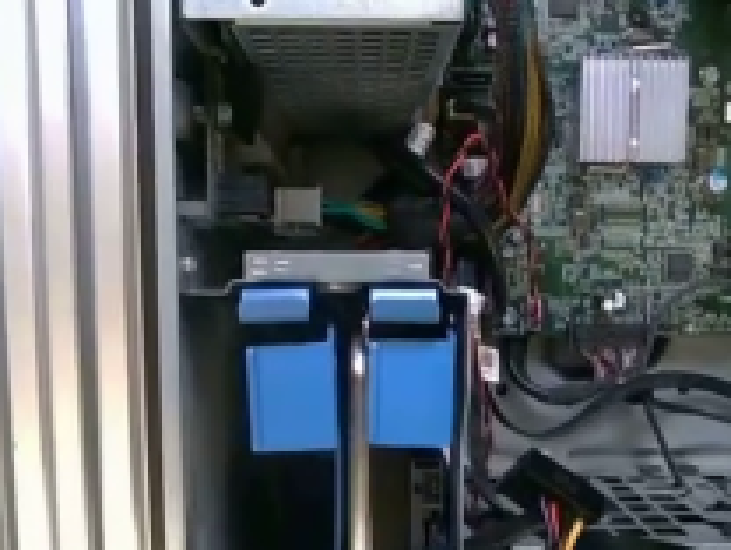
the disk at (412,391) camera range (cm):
19
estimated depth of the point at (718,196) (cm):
32
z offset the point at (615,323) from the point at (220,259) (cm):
12
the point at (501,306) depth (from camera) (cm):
31
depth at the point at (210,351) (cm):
20
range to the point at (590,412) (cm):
33
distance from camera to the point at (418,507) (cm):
19
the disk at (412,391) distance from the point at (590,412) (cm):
17
